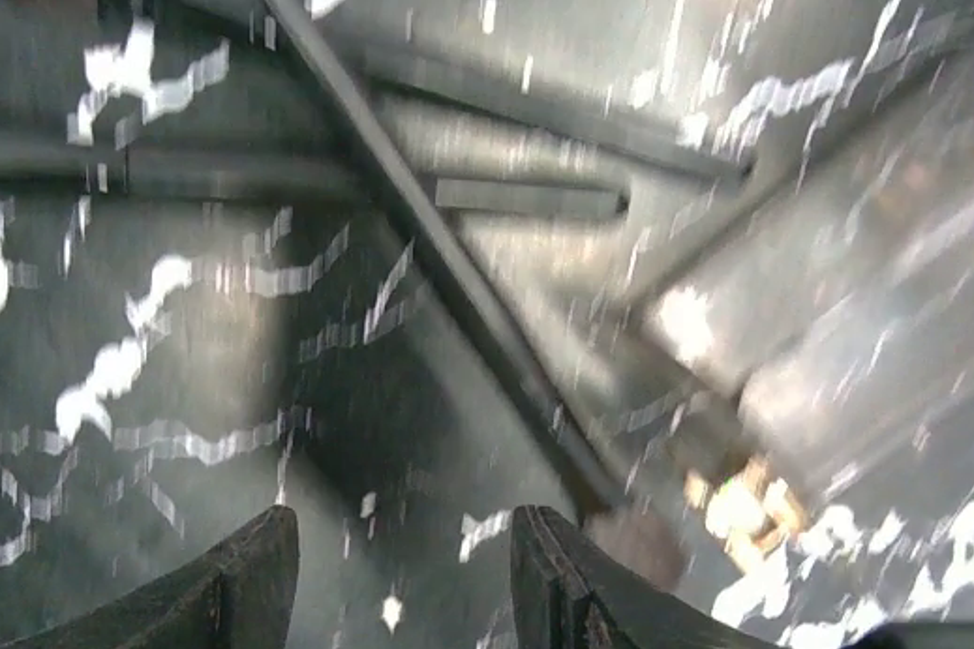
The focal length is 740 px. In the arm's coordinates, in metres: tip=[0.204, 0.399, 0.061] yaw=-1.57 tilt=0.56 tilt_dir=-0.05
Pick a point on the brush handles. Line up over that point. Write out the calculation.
Brush handles: pixel (425, 241)
Where the gripper would land: (403, 447)
Offset right in the picture ≈ 0.005 m
Offset up in the picture ≈ 0.052 m
Picture right, in the arm's axes = (cos(yaw), sin(yaw)) = (cos(-1.57), sin(-1.57)) = (0.001, -1.000)
Picture up, in the arm's axes = (-sin(yaw), cos(yaw)) = (1.000, 0.001)
Move = offset right × picture right + offset up × picture up = 0.005 × (0.001, -1.000) + 0.052 × (1.000, 0.001) = (0.052, -0.005) m
Target = tip + move = (0.204, 0.399) + (0.052, -0.005) = (0.256, 0.394) m
Length of the move = √(0.052² + (-0.005)²) = 0.052 m
Lined up already (within 0.02 m)? 0.052 ≥ 0.02, so no
